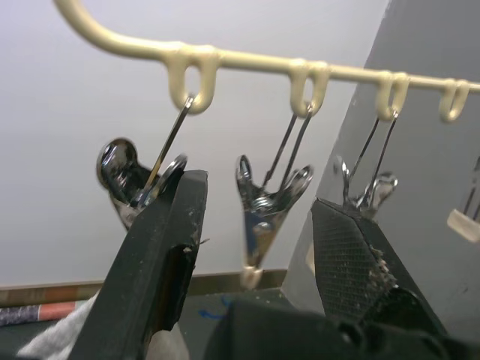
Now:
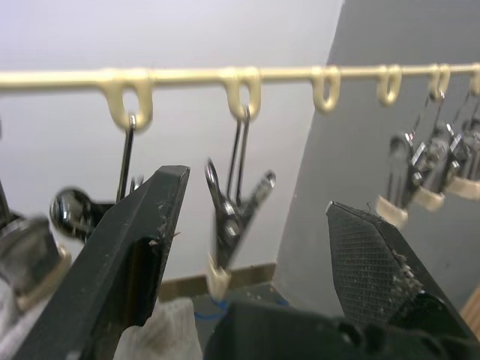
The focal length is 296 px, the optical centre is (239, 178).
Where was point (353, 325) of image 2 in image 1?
on the gripper
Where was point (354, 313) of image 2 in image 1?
on the gripper
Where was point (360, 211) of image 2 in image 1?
on the gripper
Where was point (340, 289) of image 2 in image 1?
on the gripper
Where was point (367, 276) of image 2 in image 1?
on the gripper
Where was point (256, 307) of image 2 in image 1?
on the gripper
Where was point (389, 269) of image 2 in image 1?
on the gripper
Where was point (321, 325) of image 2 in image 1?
on the gripper
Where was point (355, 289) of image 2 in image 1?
on the gripper
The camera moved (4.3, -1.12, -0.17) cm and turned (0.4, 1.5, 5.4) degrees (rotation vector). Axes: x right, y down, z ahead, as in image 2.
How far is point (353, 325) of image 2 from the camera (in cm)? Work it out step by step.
Match in image 1: it moves with the camera, so can't triangulate
Depth by eye ≈ 5.4 cm
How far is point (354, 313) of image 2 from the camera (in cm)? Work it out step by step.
Match in image 1: it moves with the camera, so can't triangulate
Depth by eye ≈ 8.0 cm
